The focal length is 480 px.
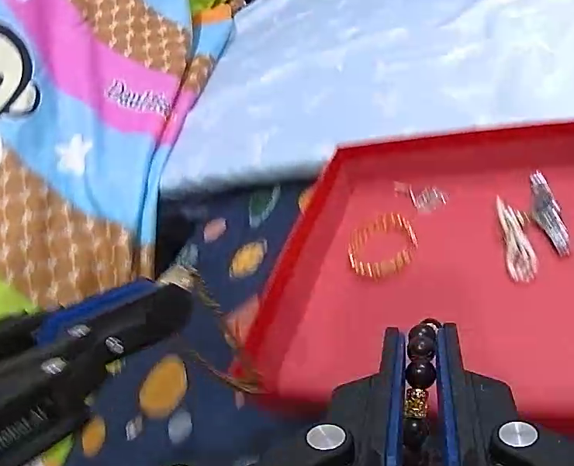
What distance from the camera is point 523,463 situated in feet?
0.202

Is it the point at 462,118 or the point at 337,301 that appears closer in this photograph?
the point at 337,301

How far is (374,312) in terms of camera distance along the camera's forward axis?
1.129 feet

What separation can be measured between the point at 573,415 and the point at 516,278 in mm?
133

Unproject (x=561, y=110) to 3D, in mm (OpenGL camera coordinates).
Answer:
(231, 108, -354)

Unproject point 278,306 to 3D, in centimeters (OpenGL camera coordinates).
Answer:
(-0.8, -5.3, -35.2)

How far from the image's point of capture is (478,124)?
0.389m

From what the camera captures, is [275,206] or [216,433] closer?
[216,433]

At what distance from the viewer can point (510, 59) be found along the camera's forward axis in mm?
438

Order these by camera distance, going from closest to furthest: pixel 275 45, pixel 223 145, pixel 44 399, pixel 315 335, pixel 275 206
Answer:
pixel 44 399, pixel 315 335, pixel 275 206, pixel 223 145, pixel 275 45

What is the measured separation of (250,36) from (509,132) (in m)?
0.629

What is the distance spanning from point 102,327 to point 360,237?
284 millimetres

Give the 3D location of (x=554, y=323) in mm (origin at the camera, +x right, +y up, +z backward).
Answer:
(165, -59, -265)

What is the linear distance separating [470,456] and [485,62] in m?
0.476

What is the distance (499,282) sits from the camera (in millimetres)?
308

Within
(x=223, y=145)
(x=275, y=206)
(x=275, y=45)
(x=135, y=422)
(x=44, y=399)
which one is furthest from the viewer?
(x=275, y=45)

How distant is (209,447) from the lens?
0.332 meters

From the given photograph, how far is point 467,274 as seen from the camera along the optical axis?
1.070 feet

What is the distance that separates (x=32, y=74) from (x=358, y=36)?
0.473 m

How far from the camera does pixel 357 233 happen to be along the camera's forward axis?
1.347ft

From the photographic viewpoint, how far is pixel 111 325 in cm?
15.5

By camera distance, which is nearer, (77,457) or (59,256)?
(77,457)
